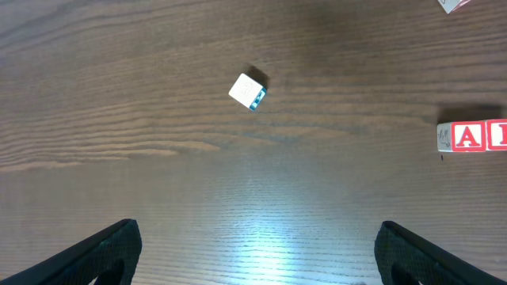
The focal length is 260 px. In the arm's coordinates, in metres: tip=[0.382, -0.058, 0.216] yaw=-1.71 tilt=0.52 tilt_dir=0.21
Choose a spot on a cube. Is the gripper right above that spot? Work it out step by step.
Cube: at (460, 134)
Where the gripper would land: (289, 176)
Offset right in the image ~ 0.169 m
Offset up in the image ~ 0.048 m
Image right, in the arm's axes = (cos(yaw), sin(yaw)) = (cos(-1.71), sin(-1.71)) = (-0.139, -0.990)
Image up, in the arm's axes = (-sin(yaw), cos(yaw)) = (0.990, -0.139)
Move = offset right * image right + offset up * image up = 0.169 * (-0.139, -0.990) + 0.048 * (0.990, -0.139) = (0.024, -0.174) m
New position = tip + move = (0.382, -0.058) + (0.024, -0.174) = (0.406, -0.232) m
Distance to move = sqrt(0.024**2 + (-0.174)**2) = 0.176 m
Lined up (within 0.02 m)? 0.176 >= 0.02, so no
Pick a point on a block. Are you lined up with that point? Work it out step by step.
Block: at (247, 91)
Where the gripper would land: (289, 176)
Offset right in the image ~ -0.047 m
Offset up in the image ~ 0.098 m
Image right, in the arm's axes = (cos(yaw), sin(yaw)) = (cos(-1.71), sin(-1.71)) = (-0.139, -0.990)
Image up, in the arm's axes = (-sin(yaw), cos(yaw)) = (0.990, -0.139)
Move = offset right * image right + offset up * image up = -0.047 * (-0.139, -0.990) + 0.098 * (0.990, -0.139) = (0.104, 0.033) m
New position = tip + move = (0.382, -0.058) + (0.104, 0.033) = (0.486, -0.025) m
Distance to move = sqrt(0.104**2 + 0.033**2) = 0.109 m
Lined up (within 0.02 m)? 0.109 >= 0.02, so no
